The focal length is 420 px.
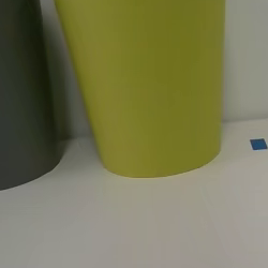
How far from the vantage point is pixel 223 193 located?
16.87 inches

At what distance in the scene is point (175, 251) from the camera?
34.2cm

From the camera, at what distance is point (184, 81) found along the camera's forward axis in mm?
449

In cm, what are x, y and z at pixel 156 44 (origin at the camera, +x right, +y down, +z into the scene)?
(2.2, -8.7, 42.9)

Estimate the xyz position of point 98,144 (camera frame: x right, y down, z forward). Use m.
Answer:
(-0.044, 0.014, 0.529)

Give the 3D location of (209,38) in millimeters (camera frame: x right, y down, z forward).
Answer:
(79, -99, 449)

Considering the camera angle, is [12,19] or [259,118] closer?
[12,19]

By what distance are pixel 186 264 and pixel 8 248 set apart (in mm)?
171

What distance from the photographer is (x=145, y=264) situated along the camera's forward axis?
33.2 centimetres

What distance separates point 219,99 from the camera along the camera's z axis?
1.649 ft

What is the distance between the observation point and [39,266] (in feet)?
1.15

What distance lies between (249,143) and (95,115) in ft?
0.67

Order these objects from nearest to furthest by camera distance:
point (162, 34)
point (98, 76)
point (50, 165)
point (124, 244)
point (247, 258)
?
1. point (247, 258)
2. point (124, 244)
3. point (162, 34)
4. point (98, 76)
5. point (50, 165)

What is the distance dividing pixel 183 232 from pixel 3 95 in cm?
25.6

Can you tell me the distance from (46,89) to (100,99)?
101mm

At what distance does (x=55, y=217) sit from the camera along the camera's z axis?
43.2cm

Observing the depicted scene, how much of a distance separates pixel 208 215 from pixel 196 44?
17.6 cm

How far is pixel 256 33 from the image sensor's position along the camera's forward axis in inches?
23.72

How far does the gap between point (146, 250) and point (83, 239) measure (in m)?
0.07

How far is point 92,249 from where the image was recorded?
36.4 cm

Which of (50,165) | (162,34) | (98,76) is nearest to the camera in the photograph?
(162,34)

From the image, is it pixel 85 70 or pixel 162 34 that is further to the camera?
pixel 85 70

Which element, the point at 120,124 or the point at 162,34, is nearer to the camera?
the point at 162,34
